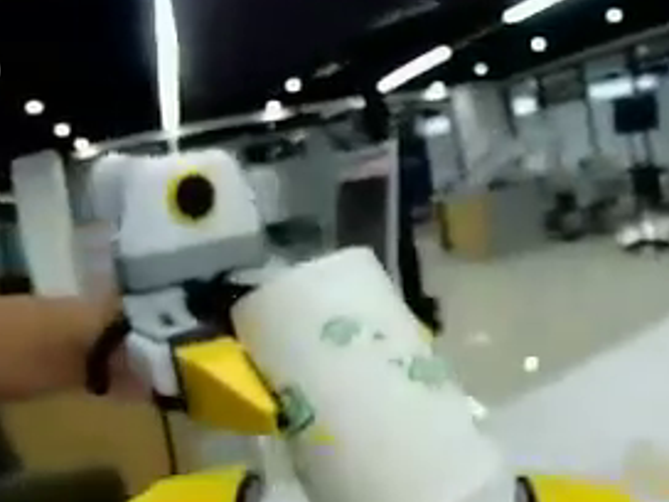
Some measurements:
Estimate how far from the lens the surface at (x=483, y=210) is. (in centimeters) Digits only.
541.2
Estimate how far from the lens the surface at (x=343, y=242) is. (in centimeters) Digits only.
88.1
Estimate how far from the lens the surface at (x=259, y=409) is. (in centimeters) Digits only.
14.6
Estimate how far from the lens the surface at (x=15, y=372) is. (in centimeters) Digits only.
30.9
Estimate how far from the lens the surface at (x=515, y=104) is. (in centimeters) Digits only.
534.9
